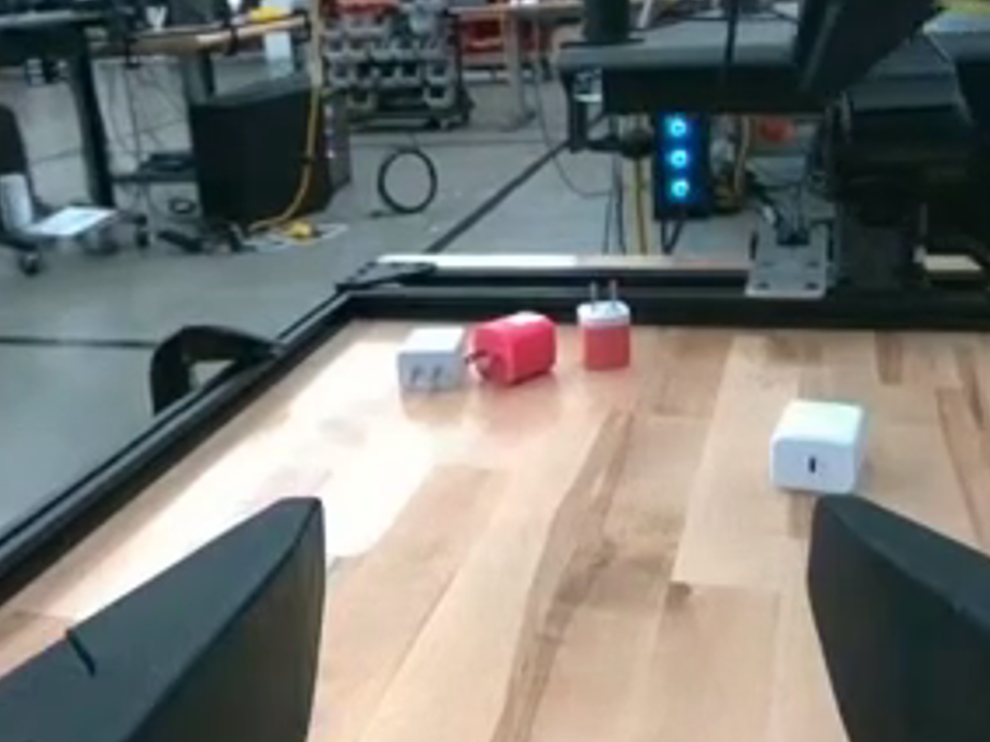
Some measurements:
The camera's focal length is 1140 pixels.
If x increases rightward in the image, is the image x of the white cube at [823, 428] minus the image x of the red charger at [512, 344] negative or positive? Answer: positive
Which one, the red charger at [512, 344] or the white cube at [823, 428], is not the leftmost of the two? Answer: the white cube
